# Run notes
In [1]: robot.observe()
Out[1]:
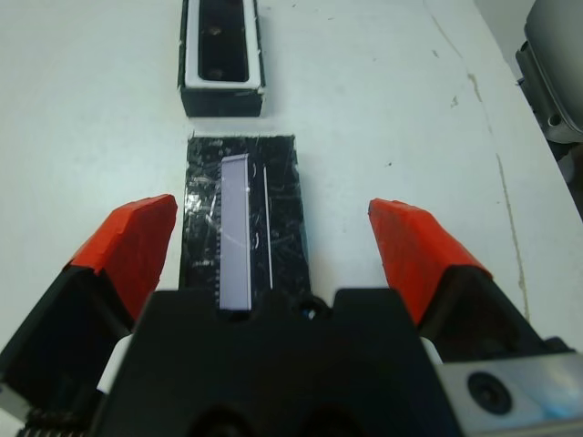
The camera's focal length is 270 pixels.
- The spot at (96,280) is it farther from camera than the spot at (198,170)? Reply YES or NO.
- NO
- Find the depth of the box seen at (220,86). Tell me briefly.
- Approximately 16.1 cm.
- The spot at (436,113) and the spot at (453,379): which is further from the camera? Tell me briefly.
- Looks like the spot at (436,113).
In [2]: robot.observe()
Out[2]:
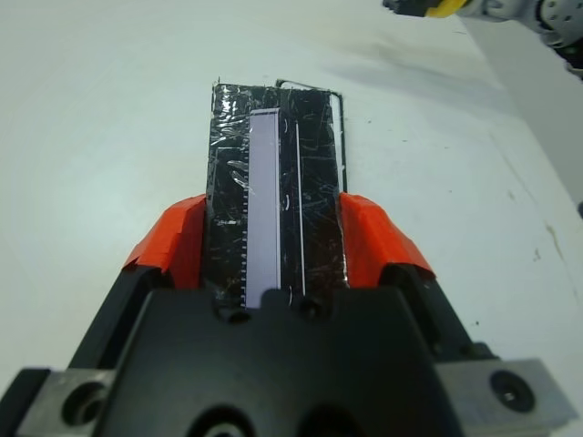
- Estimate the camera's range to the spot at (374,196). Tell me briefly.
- Maybe 17.8 cm.
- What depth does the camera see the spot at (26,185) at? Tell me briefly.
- The spot at (26,185) sits about 14.4 cm away.
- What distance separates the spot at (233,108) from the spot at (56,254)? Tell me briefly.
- About 11.0 cm apart.
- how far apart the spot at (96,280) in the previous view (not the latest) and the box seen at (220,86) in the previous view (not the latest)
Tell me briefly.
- It's about 13.3 cm.
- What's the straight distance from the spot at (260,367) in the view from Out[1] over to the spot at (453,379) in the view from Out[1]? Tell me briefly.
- Roughly 3.2 cm in a straight line.
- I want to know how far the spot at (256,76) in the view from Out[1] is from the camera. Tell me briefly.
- 16.5 cm or so.
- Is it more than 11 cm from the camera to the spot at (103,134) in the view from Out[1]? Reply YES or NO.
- YES
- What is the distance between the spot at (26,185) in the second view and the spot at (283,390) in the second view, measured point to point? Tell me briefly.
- 17.4 cm
